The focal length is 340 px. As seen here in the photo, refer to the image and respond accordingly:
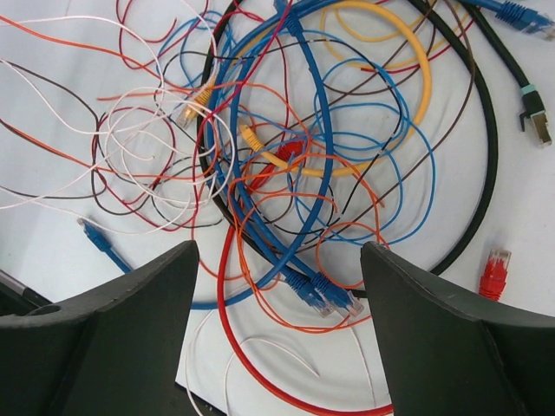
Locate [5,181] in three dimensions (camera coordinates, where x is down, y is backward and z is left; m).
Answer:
(-0.034, -0.398, 0.327)

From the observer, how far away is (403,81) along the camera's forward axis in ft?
0.873

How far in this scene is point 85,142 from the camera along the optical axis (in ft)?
1.192

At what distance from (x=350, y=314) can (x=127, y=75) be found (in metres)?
0.320

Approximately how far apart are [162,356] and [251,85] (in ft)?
0.826

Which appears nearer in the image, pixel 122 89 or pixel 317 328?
pixel 317 328

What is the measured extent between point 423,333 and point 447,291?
0.042 feet

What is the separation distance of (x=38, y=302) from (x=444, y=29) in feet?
1.544

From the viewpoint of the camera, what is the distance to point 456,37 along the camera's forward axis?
0.251m

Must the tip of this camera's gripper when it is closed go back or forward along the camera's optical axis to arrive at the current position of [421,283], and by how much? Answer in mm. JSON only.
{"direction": "back", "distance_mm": 56}

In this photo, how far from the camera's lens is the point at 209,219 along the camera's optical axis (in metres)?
0.310

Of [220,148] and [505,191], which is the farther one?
[220,148]

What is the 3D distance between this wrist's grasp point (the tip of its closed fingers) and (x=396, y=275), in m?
0.059

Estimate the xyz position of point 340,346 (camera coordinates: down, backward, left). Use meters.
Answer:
(0.109, -0.270, -0.047)

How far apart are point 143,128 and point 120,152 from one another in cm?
3.6

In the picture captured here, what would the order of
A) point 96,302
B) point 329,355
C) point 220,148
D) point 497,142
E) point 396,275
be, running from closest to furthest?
point 96,302, point 396,275, point 497,142, point 329,355, point 220,148

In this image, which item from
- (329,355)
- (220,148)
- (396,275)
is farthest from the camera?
(220,148)

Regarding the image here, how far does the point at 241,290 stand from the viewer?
296mm

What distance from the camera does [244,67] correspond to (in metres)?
0.292

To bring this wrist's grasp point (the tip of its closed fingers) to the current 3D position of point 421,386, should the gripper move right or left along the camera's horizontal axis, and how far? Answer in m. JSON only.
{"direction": "right", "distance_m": 0.037}

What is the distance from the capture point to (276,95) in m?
0.297

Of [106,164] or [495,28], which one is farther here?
[106,164]

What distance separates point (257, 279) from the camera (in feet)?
0.957

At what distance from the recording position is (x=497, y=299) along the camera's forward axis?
0.234m

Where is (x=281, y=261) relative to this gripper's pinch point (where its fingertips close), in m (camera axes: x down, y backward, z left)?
(0.023, -0.115, -0.001)

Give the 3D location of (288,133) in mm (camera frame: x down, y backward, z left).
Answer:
(-66, -288, -6)

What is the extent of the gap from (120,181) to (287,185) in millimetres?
181
